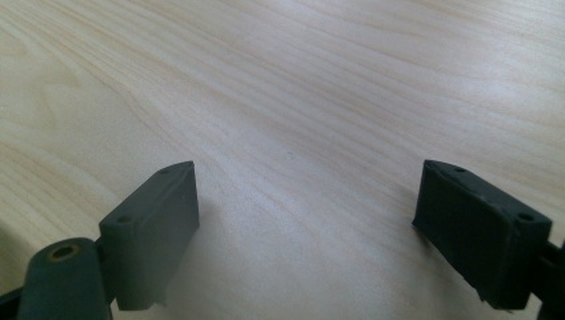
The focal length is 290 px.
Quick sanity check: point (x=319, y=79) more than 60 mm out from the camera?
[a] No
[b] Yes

b

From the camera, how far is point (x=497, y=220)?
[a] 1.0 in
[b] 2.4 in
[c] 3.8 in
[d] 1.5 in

b

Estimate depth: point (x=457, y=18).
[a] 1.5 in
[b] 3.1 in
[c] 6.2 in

c

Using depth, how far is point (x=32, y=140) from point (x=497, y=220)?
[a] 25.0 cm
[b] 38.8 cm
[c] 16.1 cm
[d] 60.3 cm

c

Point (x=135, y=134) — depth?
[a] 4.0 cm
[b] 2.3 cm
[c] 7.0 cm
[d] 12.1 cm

d

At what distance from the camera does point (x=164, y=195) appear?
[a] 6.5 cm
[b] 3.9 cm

a

